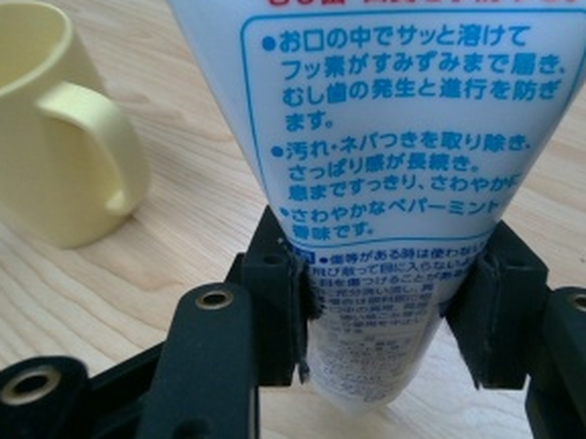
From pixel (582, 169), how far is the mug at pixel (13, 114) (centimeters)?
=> 28 cm
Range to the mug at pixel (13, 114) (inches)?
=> 7 in
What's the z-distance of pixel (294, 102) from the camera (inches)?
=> 2 in
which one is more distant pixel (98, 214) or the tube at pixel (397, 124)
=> pixel (98, 214)
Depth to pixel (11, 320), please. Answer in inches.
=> 9 in
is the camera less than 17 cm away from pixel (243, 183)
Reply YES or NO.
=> NO
